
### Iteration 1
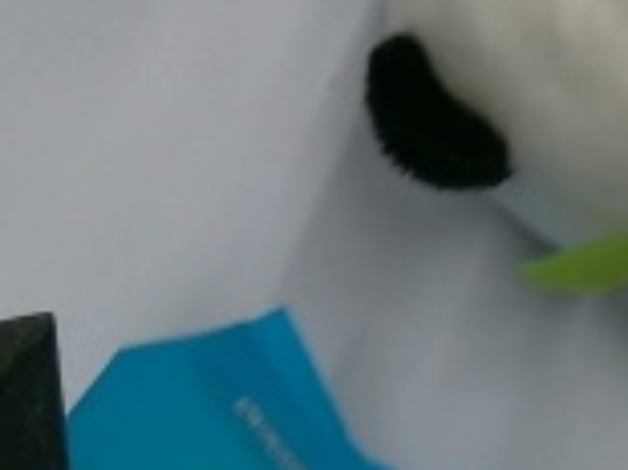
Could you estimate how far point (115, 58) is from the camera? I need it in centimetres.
The camera is 28.6 cm from point (115, 58).
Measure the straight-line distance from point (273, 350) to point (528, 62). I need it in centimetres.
~8.4 cm
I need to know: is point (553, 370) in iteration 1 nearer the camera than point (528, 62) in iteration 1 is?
No.
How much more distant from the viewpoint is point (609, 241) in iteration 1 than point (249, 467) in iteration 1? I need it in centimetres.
Just about 3.3 cm.

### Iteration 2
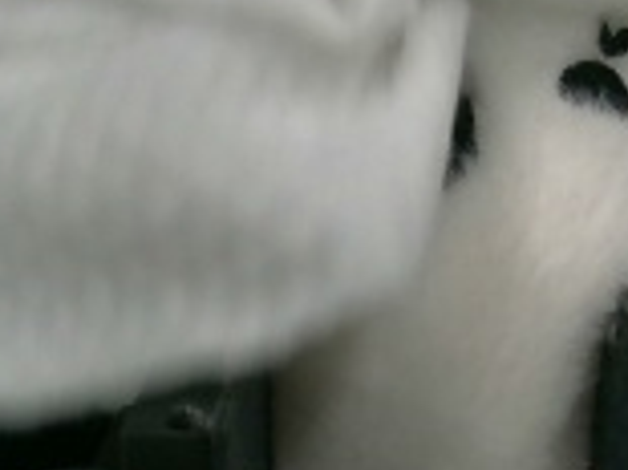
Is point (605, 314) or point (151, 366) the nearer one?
Point (151, 366) is closer to the camera.
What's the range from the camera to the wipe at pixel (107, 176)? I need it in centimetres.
7.9 cm, roughly.
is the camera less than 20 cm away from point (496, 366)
Yes.
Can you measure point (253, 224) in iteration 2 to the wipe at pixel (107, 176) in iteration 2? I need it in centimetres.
Around 1.4 cm.

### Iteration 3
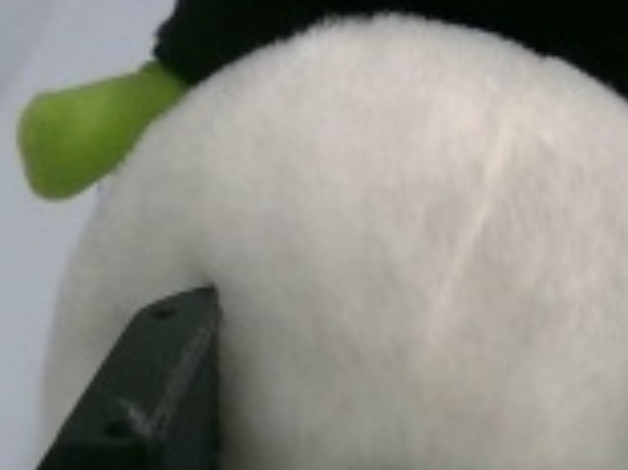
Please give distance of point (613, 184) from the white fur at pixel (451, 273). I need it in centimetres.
Around 2.2 cm, point to point.

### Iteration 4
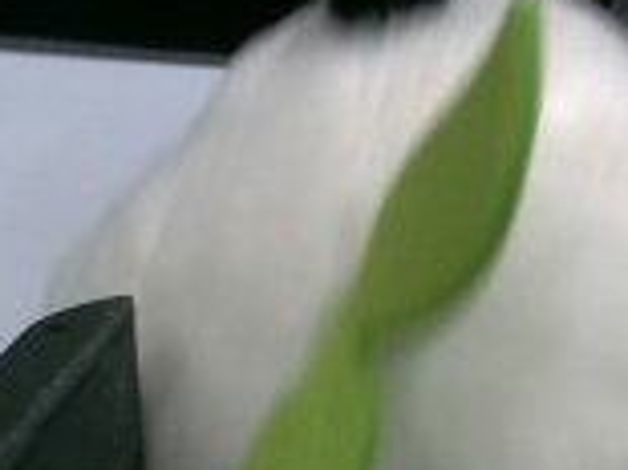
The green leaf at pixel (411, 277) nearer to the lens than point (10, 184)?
Yes.
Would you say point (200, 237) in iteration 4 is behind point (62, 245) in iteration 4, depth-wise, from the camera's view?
No.

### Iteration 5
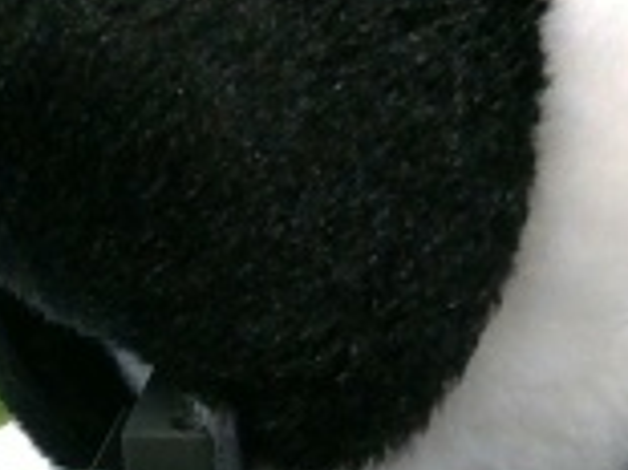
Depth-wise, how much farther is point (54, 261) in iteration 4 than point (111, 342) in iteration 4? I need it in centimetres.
28.9 cm, approximately.
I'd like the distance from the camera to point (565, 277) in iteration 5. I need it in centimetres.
Point (565, 277) in iteration 5 sits about 7.3 cm away.

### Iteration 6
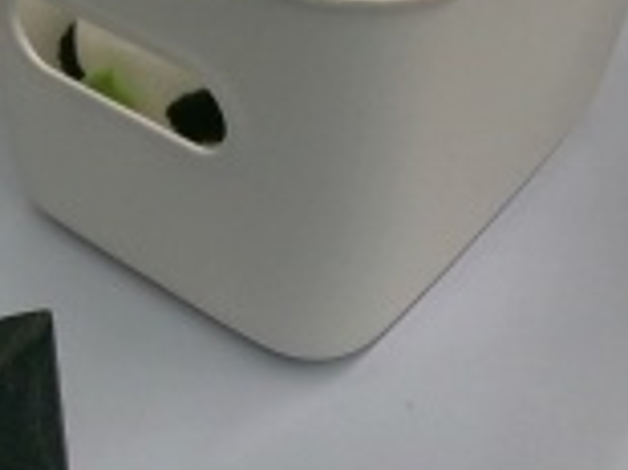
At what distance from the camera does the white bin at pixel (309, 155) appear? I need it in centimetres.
Depth: 23.9 cm.
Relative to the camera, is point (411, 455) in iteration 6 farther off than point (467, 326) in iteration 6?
No.
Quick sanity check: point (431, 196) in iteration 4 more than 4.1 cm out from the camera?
Yes.
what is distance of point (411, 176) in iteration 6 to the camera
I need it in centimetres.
I'd estimate 25.3 cm.
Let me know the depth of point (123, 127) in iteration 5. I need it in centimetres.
Close to 6.4 cm.
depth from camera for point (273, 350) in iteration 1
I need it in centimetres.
20.1 cm from the camera.
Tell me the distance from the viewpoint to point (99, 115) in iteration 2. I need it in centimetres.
Its depth is about 8.0 cm.
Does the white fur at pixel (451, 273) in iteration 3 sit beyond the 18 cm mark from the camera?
No.
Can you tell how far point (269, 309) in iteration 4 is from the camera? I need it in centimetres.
It's roughly 10.3 cm from the lens.
